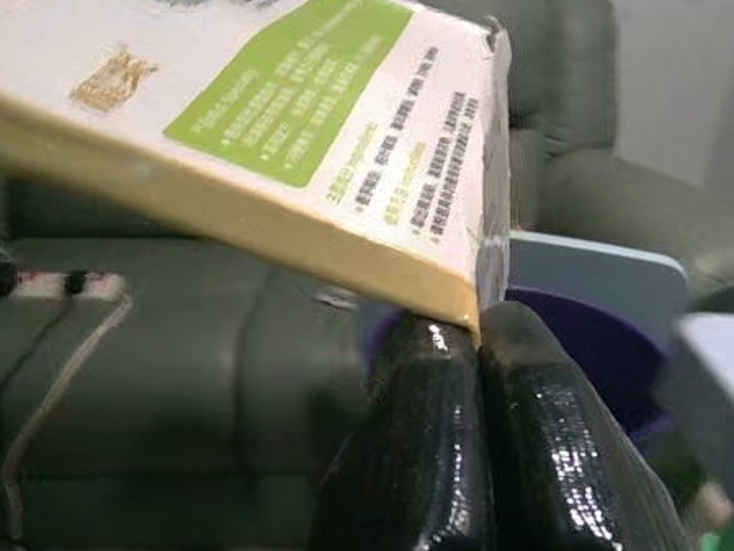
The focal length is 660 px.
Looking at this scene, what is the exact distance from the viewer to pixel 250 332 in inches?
36.59

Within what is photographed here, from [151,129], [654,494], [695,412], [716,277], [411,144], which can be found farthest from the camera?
[716,277]

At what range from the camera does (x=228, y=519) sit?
3.157 feet

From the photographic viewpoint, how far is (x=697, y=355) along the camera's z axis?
1.009ft

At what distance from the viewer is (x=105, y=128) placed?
0.084 m

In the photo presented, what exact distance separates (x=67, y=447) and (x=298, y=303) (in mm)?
363

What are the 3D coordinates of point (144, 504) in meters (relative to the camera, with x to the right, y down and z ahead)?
(-0.310, 0.320, 0.939)

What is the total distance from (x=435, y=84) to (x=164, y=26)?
5.4 cm

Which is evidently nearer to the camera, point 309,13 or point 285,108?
point 285,108

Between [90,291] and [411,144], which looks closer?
[411,144]

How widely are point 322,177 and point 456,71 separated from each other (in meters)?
0.067

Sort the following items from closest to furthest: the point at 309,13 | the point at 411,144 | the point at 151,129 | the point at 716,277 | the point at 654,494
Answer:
the point at 654,494 → the point at 151,129 → the point at 411,144 → the point at 309,13 → the point at 716,277

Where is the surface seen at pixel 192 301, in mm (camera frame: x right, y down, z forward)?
(-263, 40, 1021)

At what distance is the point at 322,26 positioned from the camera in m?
0.141

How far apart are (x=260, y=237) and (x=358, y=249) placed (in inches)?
0.51

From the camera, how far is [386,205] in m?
0.094

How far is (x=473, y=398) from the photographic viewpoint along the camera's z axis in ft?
0.228

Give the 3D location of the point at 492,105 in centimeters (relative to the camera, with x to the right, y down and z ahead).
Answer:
(2.7, -3.7, 14.3)

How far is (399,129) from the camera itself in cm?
11.6

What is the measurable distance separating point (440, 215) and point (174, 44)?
51mm

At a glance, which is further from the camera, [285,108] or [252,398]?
[252,398]

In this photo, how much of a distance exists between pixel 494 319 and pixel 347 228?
23mm

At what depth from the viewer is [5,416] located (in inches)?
34.37
